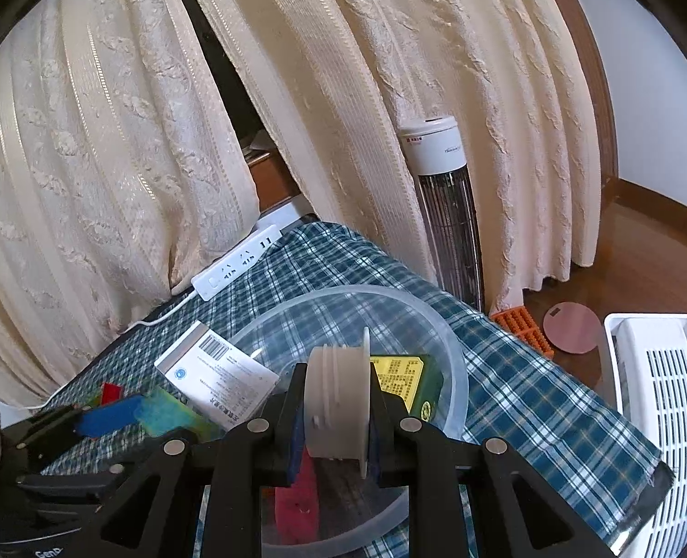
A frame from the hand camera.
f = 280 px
| extra camera distance point (158, 179) compared to the white spool at (335, 404) | 13.8 in |
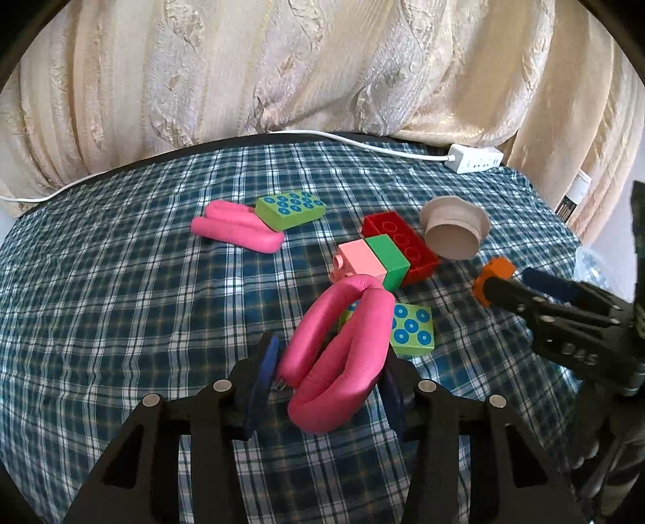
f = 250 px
| extra camera distance the longer green dotted block at (290, 208) compared to the pink-and-green block at (371, 258) | 1.3 in |
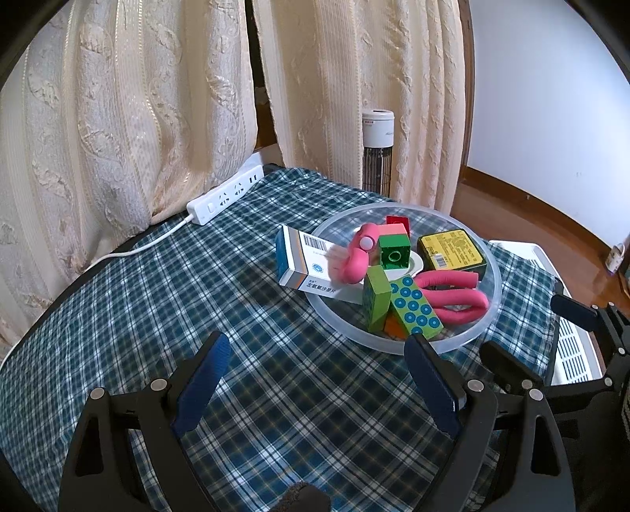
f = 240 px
| extra camera distance the white power strip at (225, 195) compared to the checked cloth at (158, 315) | 6.6 in |
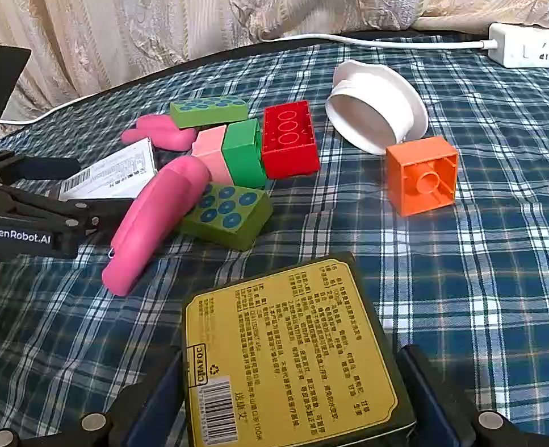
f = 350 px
| extra camera distance the bent pink foam roller at (156, 222) compared to the yellow-and-green box at (293, 364) | 2.9 in |
